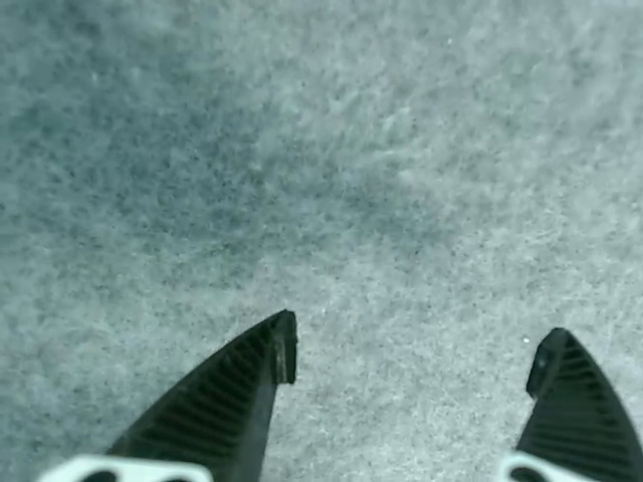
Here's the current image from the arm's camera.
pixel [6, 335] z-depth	15.1 centimeters
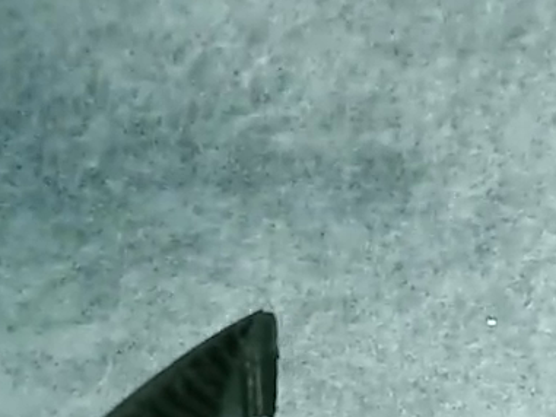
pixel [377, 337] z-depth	17.1 centimeters
